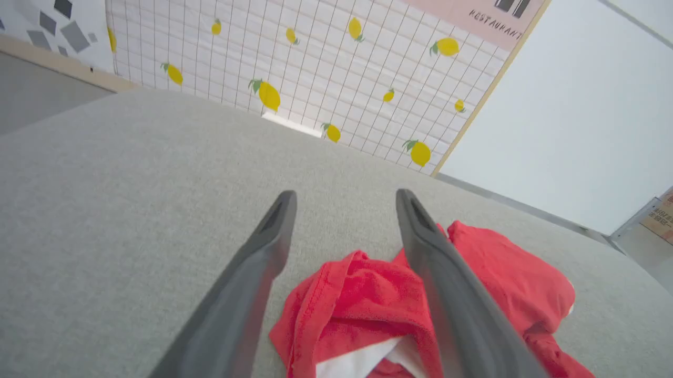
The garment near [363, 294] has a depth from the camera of 18.5cm.
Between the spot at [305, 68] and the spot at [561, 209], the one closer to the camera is the spot at [305, 68].
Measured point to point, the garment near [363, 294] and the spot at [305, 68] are 79.6cm apart.
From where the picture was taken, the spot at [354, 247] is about 25.9cm away.
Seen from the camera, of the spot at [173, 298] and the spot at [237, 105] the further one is the spot at [237, 105].
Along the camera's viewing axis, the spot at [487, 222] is 38.6cm out.
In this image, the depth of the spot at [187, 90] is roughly 91.6cm.
